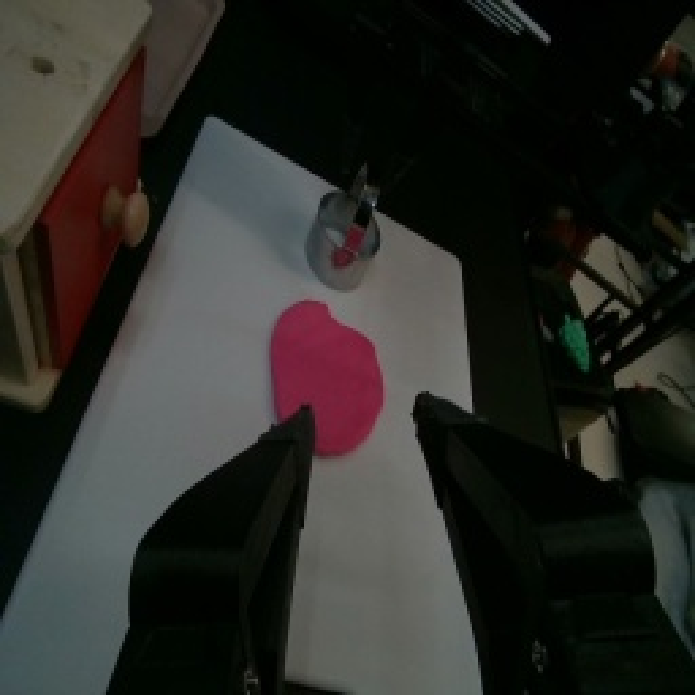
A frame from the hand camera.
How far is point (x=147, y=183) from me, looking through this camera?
31.8 centimeters
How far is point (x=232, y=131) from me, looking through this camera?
38.3 centimeters
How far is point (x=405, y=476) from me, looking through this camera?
31.7 centimeters
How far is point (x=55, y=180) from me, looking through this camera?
17.1 centimeters
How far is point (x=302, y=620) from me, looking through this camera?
24.1 centimeters
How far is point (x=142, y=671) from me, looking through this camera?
6.6 centimeters
